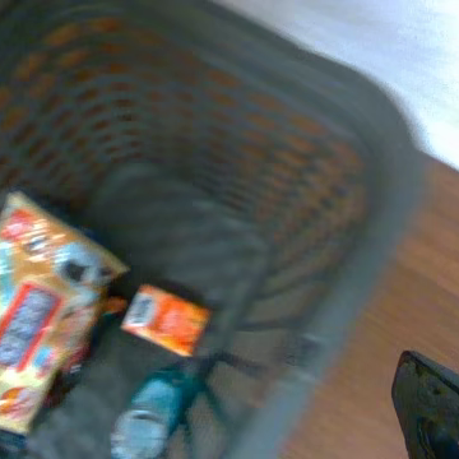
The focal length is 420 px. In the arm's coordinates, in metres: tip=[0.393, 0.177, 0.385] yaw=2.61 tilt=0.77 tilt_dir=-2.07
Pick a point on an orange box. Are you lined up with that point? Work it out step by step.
Orange box: at (165, 319)
Where the gripper would land if lowered straight down: (199, 368)
Gap right in the picture ≈ -0.036 m
Gap up in the picture ≈ 0.049 m
Picture right, in the arm's axes = (cos(yaw), sin(yaw)) = (cos(2.61), sin(2.61)) = (-0.862, 0.507)
Picture up, in the arm's axes = (-sin(yaw), cos(yaw)) = (-0.507, -0.862)
Move = gap right × picture right + gap up × picture up = -0.036 × (-0.862, 0.507) + 0.049 × (-0.507, -0.862) = (0.006, -0.060) m
Target = tip + move = (0.393, 0.177) + (0.006, -0.060) = (0.399, 0.117) m
Length of the move = √(0.006² + (-0.060)²) = 0.060 m
Lined up (within 0.02 m)? 0.060 ≥ 0.02, so no
